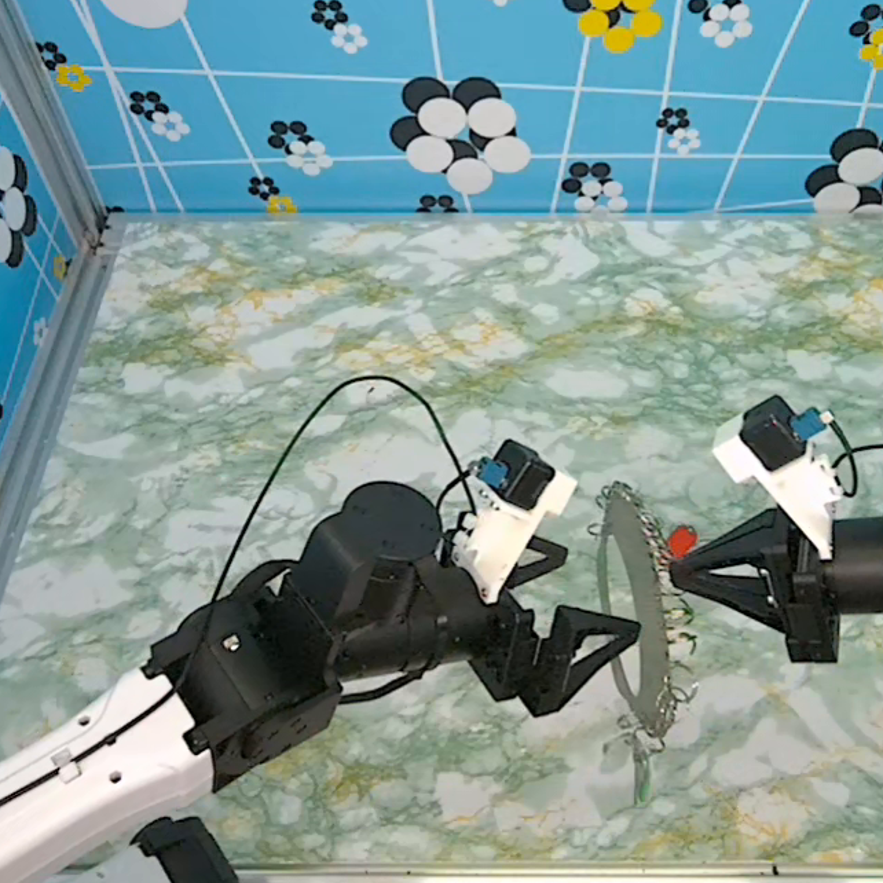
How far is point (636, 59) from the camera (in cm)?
109.1
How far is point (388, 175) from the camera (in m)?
1.22
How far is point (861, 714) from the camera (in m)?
0.86
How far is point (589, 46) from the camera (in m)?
1.08
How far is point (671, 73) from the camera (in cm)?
111.6
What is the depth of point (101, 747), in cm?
49.0
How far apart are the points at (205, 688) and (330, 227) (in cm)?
75.9
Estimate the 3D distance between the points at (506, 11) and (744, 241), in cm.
39.3
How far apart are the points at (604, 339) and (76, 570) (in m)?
0.57
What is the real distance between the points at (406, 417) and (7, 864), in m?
0.62
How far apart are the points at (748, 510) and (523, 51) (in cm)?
53.2
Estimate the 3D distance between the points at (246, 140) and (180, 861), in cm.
77.0
